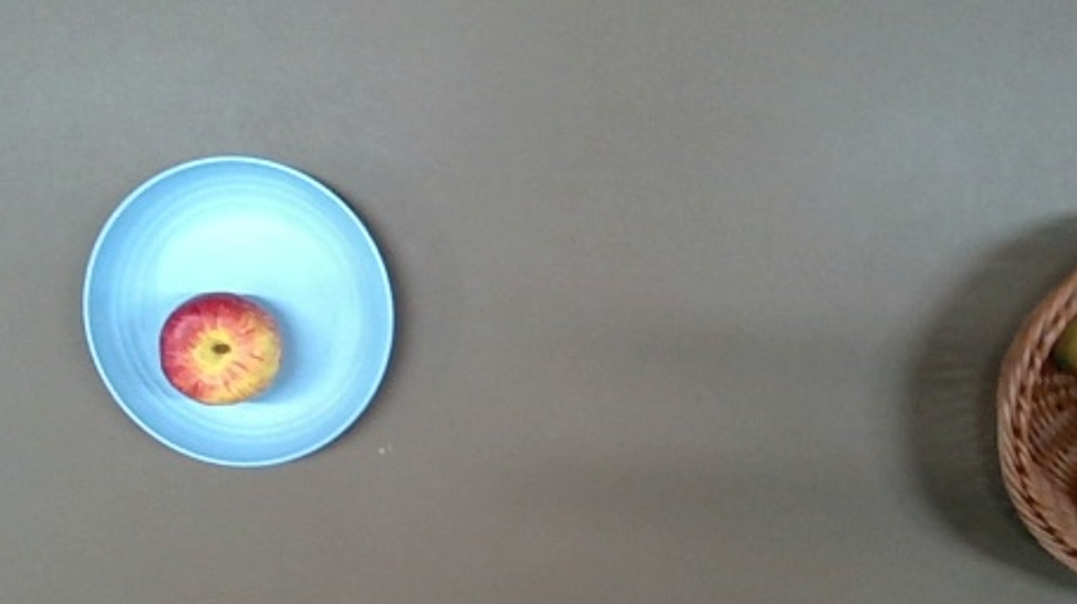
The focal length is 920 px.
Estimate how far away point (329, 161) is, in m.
0.59
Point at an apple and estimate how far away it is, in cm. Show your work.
Position in the image: (218, 343)
Opposite edges: (159, 349), (279, 349)
Apparent size = 279 - 159 = 120 px
True size ≈ 7.1 cm
Distance from the camera = focal length * true size / apparent size = 920 * 7.1 / 120 = 54.4 cm
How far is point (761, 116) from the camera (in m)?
0.58
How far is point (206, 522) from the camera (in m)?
0.64
